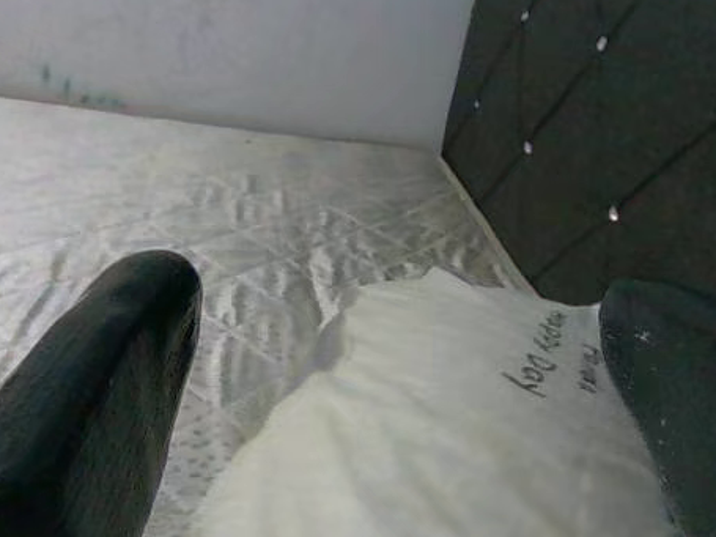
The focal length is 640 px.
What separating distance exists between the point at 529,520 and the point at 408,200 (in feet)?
2.789

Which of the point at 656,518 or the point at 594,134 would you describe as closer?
the point at 656,518

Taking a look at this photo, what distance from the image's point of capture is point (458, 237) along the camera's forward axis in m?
1.071

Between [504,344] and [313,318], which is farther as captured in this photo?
[313,318]

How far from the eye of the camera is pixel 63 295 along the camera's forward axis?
755mm

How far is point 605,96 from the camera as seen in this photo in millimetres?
802

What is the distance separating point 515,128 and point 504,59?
0.505 feet

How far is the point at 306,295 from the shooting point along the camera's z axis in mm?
846

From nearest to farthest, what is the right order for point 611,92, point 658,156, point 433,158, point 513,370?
point 513,370 → point 658,156 → point 611,92 → point 433,158

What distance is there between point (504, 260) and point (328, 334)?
0.516 metres

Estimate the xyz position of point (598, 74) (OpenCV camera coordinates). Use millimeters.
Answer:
(313, -253, 821)

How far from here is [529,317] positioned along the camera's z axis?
577 millimetres

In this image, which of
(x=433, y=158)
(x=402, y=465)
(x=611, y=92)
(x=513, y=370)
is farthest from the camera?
(x=433, y=158)

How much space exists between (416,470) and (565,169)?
620mm

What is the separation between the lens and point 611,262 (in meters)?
0.765

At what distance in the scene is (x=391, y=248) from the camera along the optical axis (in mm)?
1000

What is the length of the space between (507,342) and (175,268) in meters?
0.455

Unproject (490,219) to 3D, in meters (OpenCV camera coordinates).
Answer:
(0.232, -0.087, 1.124)

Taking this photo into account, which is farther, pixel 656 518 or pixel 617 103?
pixel 617 103

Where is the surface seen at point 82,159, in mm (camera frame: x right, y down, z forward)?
(-474, -187, 1093)

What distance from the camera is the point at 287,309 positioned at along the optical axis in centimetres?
81.0

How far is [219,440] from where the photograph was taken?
60.4cm

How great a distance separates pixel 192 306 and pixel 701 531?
75 mm
